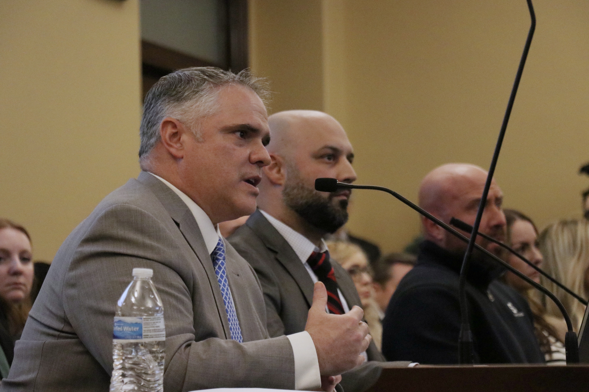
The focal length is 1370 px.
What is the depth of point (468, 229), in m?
3.902
